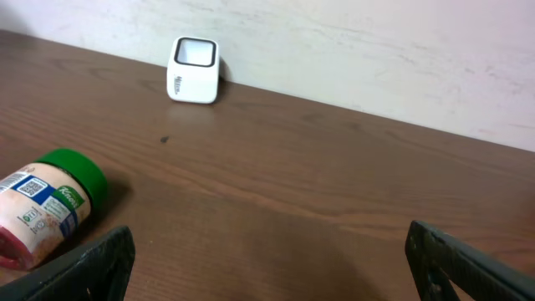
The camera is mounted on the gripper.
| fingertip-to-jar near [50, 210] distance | 0.197 meters |
